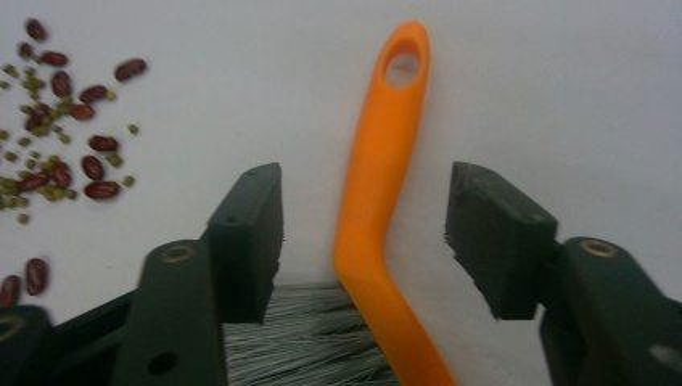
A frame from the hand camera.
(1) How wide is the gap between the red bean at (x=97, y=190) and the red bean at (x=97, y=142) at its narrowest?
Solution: 15mm
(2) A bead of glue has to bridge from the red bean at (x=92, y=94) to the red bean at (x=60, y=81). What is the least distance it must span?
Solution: 9mm
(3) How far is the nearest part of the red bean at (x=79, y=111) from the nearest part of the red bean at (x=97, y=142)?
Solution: 13mm
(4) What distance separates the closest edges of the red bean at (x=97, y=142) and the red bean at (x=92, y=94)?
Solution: 22mm
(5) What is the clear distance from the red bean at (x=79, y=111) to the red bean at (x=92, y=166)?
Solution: 22mm
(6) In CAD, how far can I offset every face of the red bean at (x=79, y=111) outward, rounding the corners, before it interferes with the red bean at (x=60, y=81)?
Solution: 9mm
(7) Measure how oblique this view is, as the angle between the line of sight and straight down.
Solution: 18 deg
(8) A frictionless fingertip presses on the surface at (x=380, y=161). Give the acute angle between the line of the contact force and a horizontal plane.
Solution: 85 deg
